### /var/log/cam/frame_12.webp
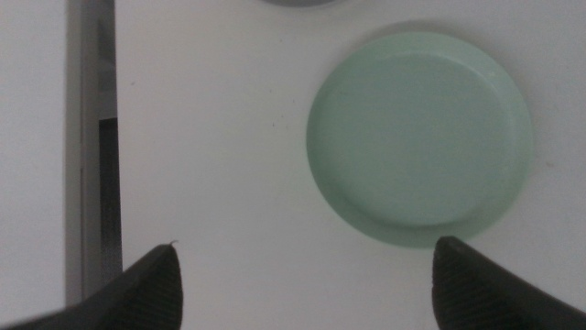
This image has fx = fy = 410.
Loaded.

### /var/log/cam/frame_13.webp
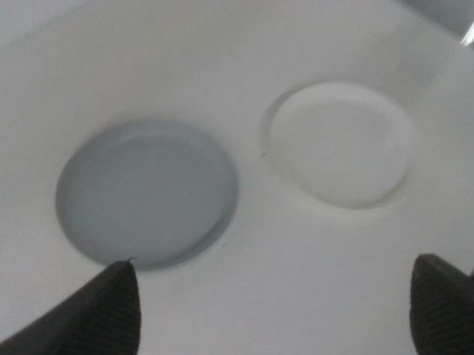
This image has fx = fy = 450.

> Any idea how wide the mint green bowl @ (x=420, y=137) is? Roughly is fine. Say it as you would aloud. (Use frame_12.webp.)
nineteen centimetres
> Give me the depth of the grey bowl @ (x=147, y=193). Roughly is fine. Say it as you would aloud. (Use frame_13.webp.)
fifty centimetres
